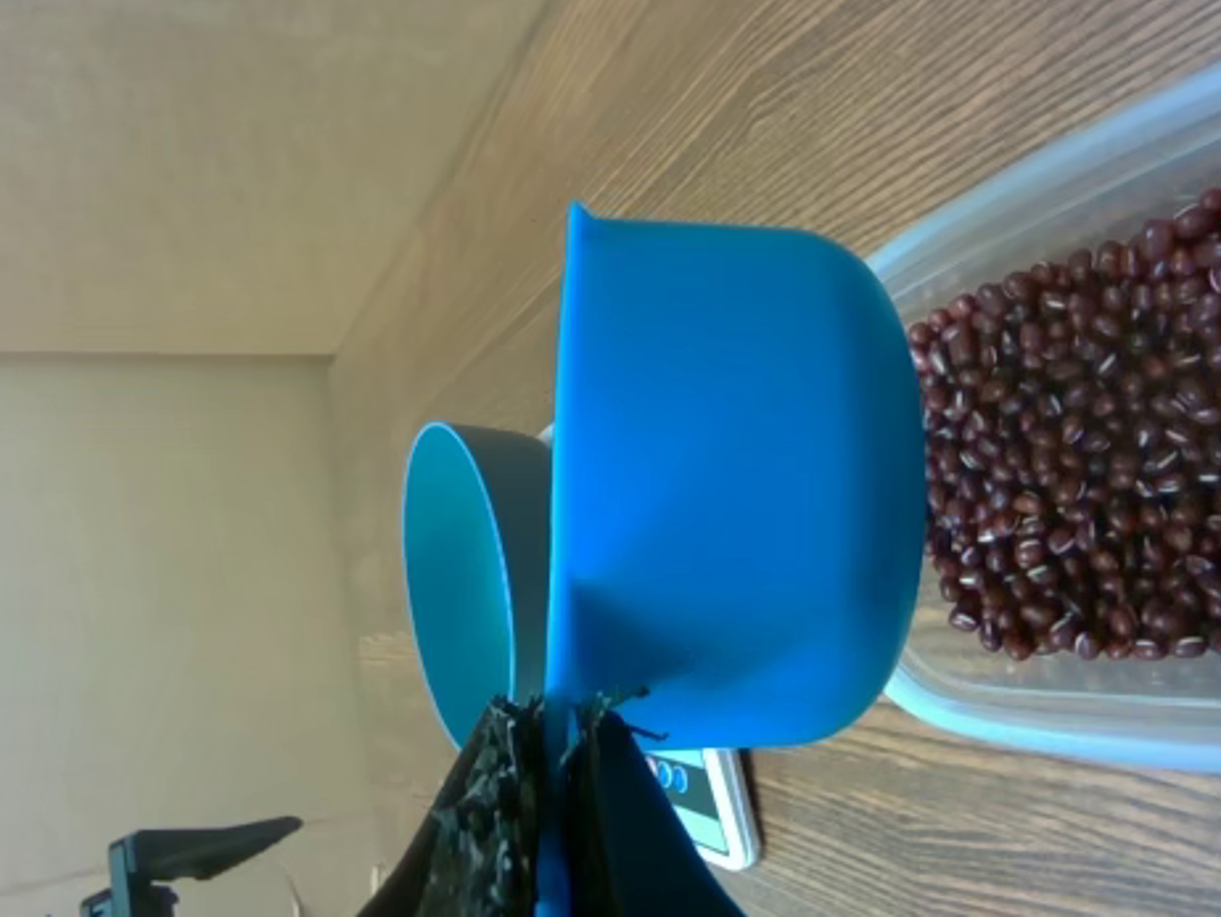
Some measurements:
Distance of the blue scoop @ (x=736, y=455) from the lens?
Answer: 9.9 centimetres
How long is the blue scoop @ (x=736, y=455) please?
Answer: 6.8 centimetres
